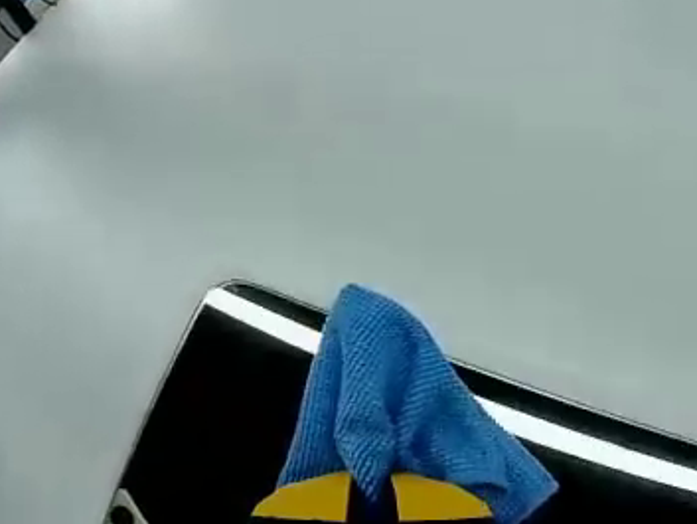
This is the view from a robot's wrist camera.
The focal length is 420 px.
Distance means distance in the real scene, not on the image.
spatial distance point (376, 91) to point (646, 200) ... 14.9cm
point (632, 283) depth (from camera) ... 14.3cm
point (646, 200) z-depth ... 15.9cm
